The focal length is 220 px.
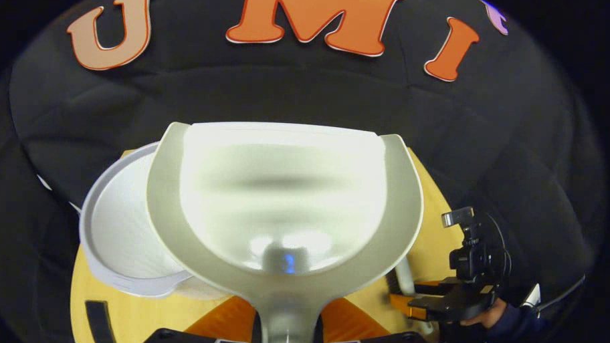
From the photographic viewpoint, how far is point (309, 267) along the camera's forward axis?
138mm

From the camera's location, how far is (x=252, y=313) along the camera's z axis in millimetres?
85

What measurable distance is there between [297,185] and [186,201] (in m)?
0.090

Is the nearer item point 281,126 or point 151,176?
point 151,176

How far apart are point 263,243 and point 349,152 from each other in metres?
0.111

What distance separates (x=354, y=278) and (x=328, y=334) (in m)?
0.051

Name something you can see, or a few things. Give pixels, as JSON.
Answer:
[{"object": "light wood desk", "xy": [136, 316]}]

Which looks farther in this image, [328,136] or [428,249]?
[428,249]

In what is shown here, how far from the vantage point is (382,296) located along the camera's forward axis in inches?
13.14

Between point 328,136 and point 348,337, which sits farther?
point 328,136

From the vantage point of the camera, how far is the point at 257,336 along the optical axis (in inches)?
2.55

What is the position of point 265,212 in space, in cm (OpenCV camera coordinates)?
(-3.0, 3.5, 15.6)

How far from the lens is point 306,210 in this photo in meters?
0.161

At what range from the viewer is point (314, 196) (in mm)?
167

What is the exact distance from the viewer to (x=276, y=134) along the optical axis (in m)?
0.176

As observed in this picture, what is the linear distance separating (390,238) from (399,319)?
34.5 centimetres

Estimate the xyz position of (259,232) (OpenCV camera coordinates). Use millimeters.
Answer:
(-34, 51, 149)

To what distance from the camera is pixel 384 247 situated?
0.135 metres
